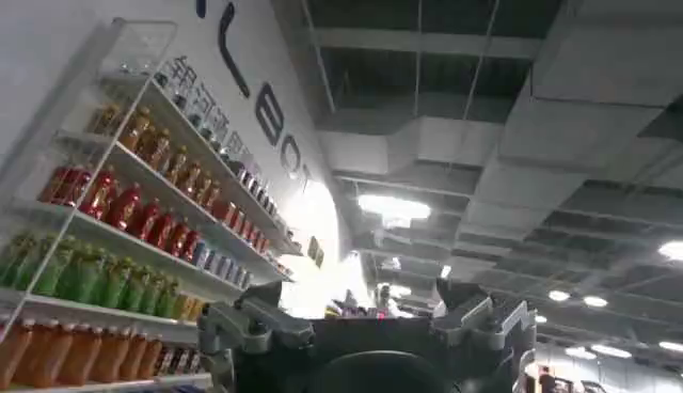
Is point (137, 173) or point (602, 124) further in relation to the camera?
point (602, 124)

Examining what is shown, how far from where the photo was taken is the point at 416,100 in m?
4.634

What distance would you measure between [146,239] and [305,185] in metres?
3.184

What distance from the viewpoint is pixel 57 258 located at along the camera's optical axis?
4.181 ft

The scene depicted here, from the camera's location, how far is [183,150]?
191.1cm

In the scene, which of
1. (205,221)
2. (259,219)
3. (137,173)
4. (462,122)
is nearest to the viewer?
(137,173)

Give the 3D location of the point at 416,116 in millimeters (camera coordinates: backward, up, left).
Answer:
(-4608, 1126, -926)

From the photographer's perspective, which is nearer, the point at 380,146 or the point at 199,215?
the point at 199,215

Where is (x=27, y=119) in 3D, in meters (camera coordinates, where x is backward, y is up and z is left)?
(-1.410, 0.340, 1.284)

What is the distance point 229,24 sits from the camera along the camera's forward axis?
2610mm

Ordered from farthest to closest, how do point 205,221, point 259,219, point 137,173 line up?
point 259,219 > point 205,221 > point 137,173

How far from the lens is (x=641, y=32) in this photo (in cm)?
235.7

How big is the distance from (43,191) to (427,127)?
164.94 inches

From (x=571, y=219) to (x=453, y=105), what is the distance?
10.586 ft

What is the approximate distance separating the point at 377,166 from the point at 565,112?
8.616 ft

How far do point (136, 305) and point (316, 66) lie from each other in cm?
365.9

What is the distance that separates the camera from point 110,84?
1.552 metres

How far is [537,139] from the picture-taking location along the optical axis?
3668mm

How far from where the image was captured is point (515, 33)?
3.290 m

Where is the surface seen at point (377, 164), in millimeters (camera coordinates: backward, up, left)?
(-5294, 574, -471)

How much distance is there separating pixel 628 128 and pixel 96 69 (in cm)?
399.1

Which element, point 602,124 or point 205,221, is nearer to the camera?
point 205,221

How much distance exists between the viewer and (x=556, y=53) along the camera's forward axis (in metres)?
2.690
